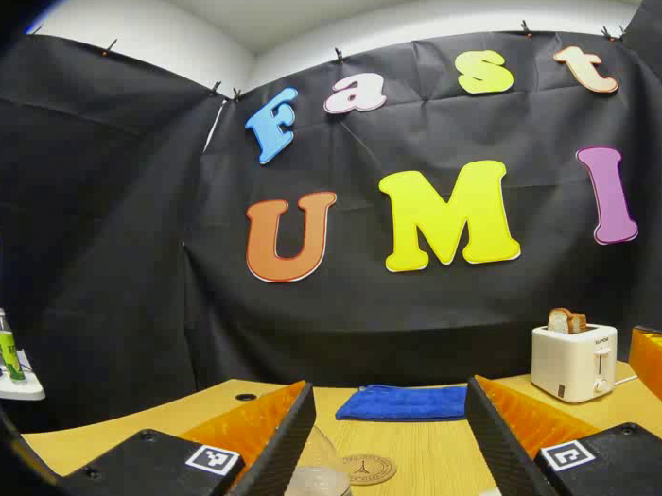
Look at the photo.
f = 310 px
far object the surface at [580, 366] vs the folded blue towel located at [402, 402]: the folded blue towel located at [402, 402]
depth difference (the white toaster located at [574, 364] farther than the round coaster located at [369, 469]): 46 mm
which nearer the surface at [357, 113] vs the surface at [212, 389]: the surface at [212, 389]
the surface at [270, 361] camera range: 775 mm
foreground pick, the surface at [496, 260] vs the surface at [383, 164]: the surface at [496, 260]
